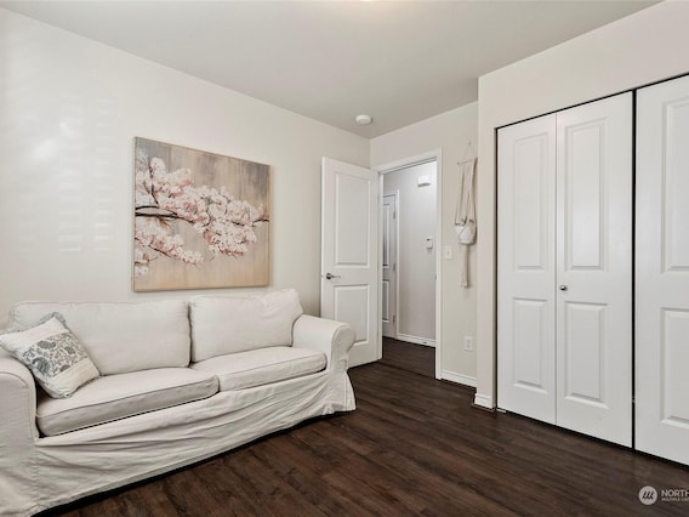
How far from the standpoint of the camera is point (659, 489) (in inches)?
67.5

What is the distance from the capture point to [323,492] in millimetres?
1680

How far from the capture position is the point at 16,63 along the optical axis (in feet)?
6.77

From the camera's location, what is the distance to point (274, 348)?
103 inches

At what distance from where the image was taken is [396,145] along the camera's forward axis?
3918 millimetres

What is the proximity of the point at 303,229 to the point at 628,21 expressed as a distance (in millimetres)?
2701

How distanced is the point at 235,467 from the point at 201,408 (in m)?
0.35

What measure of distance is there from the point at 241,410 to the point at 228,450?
0.23 m

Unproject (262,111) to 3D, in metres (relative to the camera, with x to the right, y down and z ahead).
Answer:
(-0.73, -1.31, 3.22)

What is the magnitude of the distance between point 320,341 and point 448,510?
1317mm

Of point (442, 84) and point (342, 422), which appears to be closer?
point (342, 422)

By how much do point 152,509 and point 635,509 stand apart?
2082 millimetres

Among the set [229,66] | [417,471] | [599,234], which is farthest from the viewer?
[229,66]

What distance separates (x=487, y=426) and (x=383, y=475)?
0.93 metres

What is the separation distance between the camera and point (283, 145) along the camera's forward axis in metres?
3.37

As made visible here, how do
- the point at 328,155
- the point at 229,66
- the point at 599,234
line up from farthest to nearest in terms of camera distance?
the point at 328,155, the point at 229,66, the point at 599,234

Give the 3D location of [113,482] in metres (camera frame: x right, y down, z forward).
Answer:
(-1.05, 1.02, 1.64)

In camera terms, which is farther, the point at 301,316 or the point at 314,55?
the point at 301,316

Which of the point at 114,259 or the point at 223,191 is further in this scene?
the point at 223,191

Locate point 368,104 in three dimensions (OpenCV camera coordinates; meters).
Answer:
(0.21, -1.38, 3.26)

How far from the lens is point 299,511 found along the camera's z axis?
1546 mm

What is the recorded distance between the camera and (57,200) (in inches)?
86.0

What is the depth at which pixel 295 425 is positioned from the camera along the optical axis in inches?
94.1
